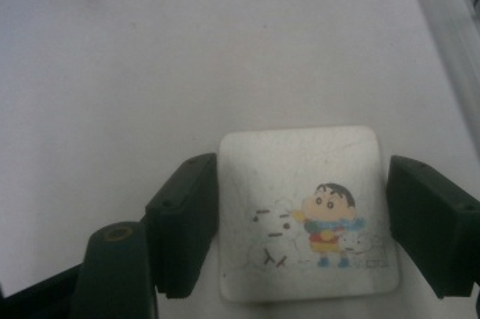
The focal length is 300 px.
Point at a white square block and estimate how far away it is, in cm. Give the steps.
Position in the image: (306, 244)
Edge pixels: (300, 130), (310, 297)
Size in pixels = √((310 − 300)² + (297 − 130)²) = 167 px
True size ≈ 4.8 cm
Depth = focal length × true size / size in pixels = 300 × 4.8 / 167 = 8.6 cm
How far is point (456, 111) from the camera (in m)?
0.118
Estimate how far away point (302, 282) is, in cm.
8.1
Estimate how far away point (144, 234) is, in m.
0.063
